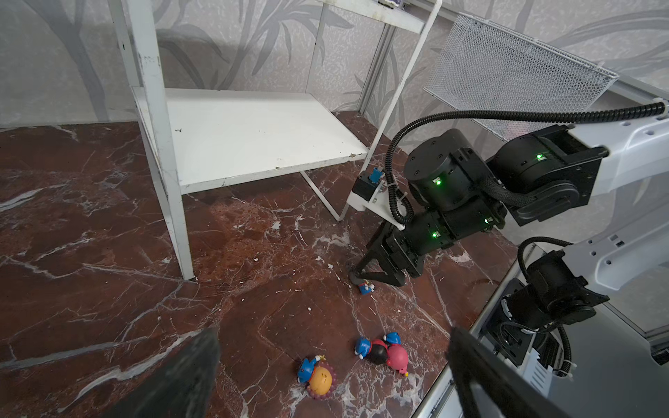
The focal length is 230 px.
Query: What's the distance between the orange-headed toy near [318, 378] and the spot at [77, 60] in centimetres?
Result: 66.2
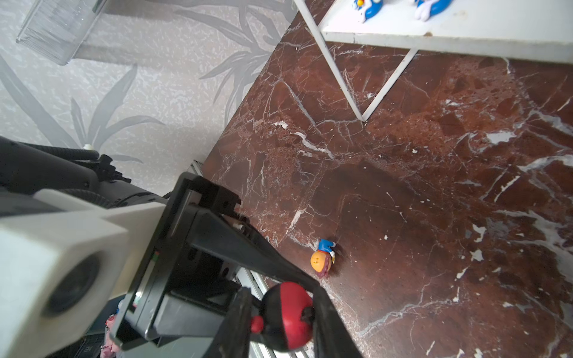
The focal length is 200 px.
Query: What's the distance between the black-red toy near [286, 316] and the orange-headed toy near [321, 262] in centimetres?
Result: 19.4
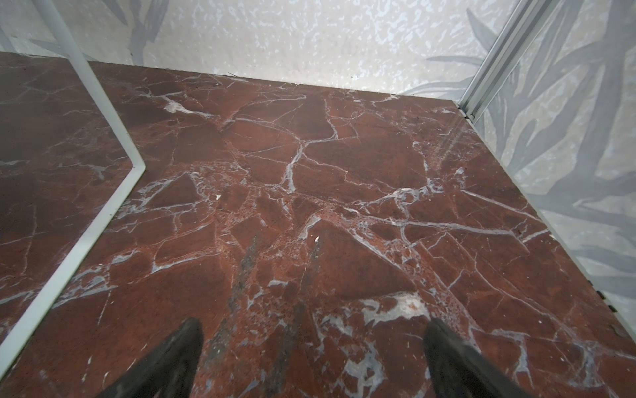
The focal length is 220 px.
Query: What's the distance between the spot at [528, 175] and the spot at [305, 203] in centimetres?
Result: 34.9
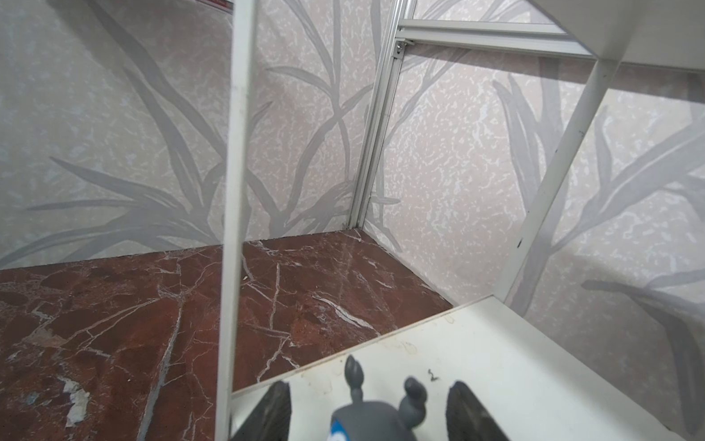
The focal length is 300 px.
Query: What's the distance between the grey-headed figurine near [374, 435] and the spot at [509, 74] in centimetres?
Result: 50.8
